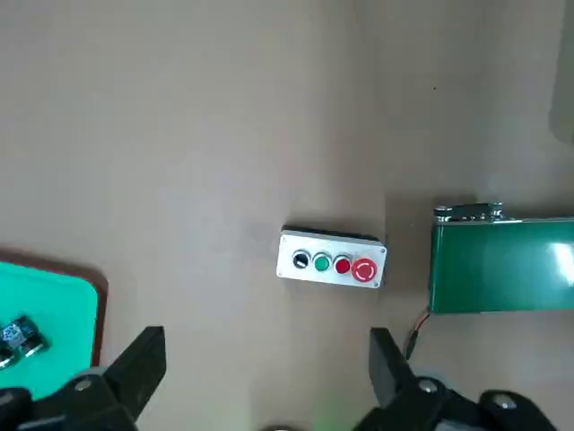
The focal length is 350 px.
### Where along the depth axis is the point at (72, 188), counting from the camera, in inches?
The z-distance from the camera to the point at (72, 188) is 23.4 inches.

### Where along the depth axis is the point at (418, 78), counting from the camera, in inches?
The z-distance from the camera to the point at (418, 78) is 22.2 inches.

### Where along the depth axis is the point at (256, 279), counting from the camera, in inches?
The z-distance from the camera to the point at (256, 279) is 24.9 inches.

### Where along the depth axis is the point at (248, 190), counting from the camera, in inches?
The z-distance from the camera to the point at (248, 190) is 23.6 inches.

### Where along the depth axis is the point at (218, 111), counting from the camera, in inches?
The z-distance from the camera to the point at (218, 111) is 22.5 inches.

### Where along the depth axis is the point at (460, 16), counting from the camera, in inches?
The z-distance from the camera to the point at (460, 16) is 21.4 inches.

